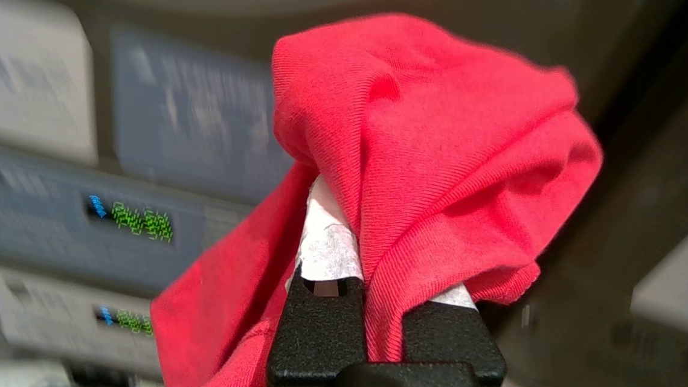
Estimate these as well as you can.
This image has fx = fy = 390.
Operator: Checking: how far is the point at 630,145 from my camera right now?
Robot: ~259 mm
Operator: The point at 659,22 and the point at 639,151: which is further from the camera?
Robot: The point at 639,151
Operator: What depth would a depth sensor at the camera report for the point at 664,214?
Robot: ~279 mm
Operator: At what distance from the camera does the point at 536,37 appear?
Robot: ~231 mm
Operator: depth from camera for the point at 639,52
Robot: ~233 mm
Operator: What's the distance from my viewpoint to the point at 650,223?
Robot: ~284 mm
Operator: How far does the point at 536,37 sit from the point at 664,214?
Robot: ~163 mm
